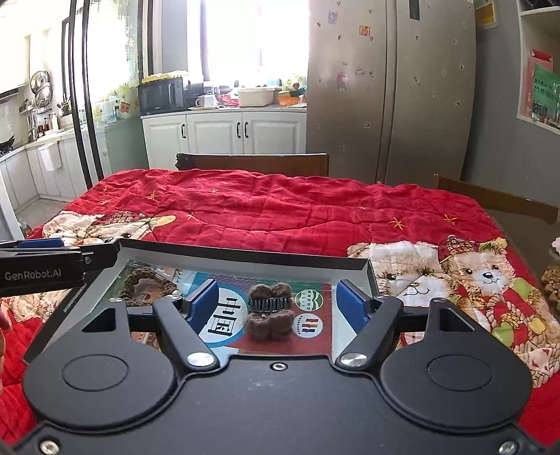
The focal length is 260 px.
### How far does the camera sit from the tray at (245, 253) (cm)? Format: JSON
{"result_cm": 29.1}

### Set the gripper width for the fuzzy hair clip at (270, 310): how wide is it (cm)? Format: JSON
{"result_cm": 3.8}

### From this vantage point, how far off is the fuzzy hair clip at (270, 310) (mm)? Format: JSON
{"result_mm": 221}

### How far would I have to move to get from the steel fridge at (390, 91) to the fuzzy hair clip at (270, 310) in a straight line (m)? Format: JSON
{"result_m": 1.272}

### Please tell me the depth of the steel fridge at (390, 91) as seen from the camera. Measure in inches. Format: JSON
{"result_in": 43.4}

